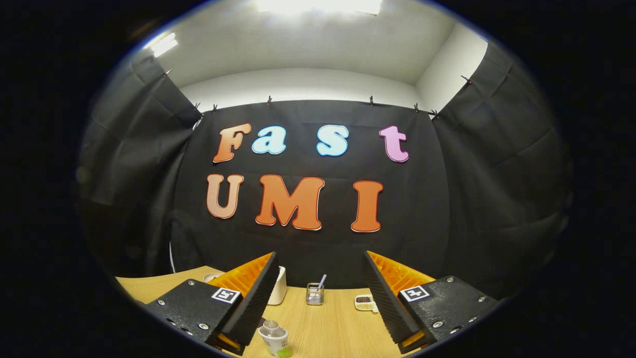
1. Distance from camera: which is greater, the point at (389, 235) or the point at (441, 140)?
My answer is the point at (441, 140).
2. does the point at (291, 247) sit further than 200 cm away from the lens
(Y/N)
N
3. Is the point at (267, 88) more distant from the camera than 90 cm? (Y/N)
Y
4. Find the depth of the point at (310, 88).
Close to 167 cm.
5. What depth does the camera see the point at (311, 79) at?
I'd estimate 174 cm.
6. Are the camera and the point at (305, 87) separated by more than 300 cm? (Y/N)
N
